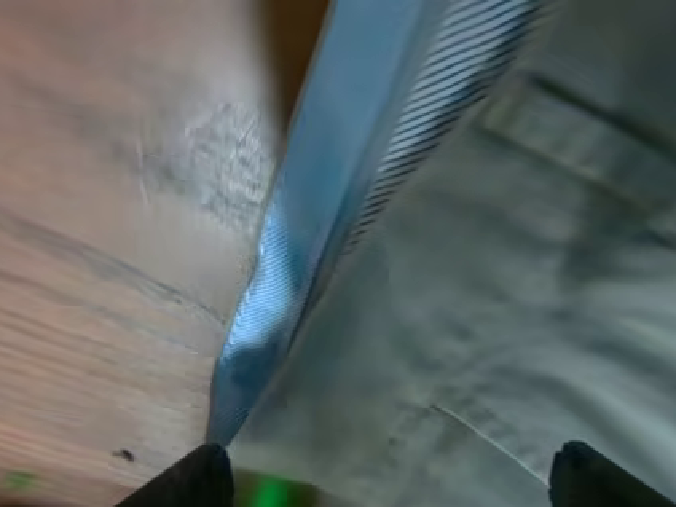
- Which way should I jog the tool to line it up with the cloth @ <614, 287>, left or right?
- Should be right.
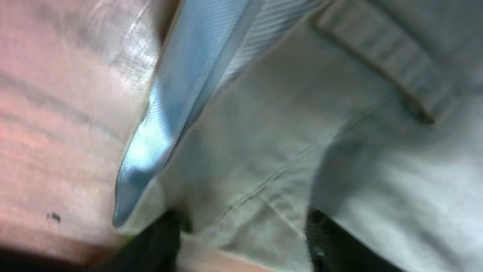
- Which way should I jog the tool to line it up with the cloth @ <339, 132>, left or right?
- Should be right.
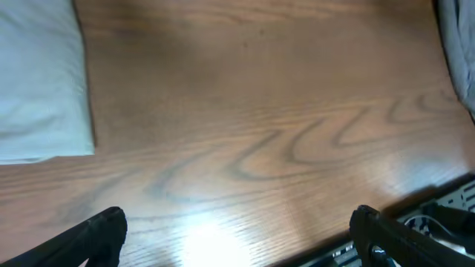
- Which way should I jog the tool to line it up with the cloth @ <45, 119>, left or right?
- Should be left.
